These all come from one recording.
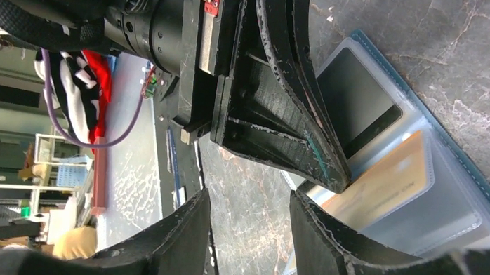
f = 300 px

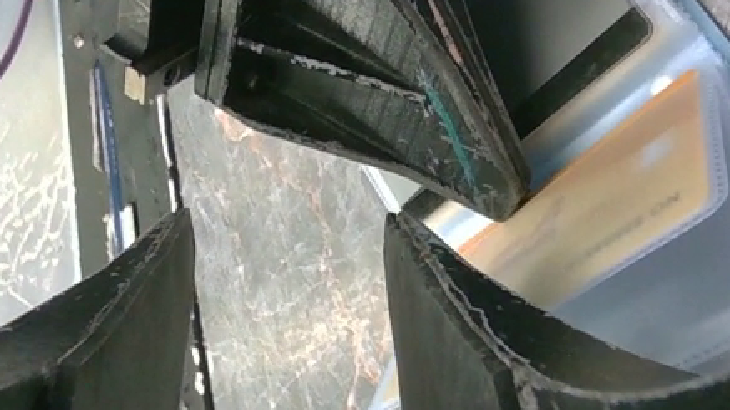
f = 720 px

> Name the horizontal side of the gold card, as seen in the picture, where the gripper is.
Left
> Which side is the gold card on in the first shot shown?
Right
